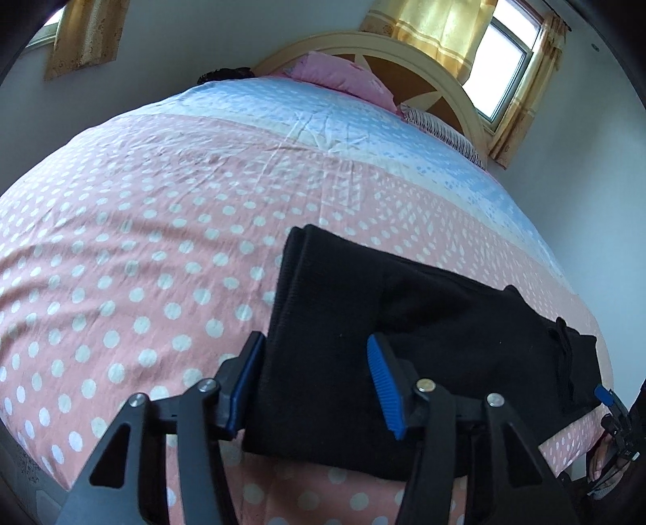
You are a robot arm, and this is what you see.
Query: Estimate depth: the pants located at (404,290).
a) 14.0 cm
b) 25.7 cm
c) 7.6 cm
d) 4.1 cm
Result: a
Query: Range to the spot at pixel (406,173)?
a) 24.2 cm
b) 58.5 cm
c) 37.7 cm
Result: c
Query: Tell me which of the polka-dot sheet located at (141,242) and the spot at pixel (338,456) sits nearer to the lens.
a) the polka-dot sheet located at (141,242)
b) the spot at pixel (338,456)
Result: b
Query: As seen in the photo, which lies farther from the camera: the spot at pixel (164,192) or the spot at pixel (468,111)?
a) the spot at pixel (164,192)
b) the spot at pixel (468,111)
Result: b
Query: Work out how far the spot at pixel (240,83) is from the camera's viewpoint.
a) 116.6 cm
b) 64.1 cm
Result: b
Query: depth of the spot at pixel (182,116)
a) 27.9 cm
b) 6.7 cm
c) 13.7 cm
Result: a
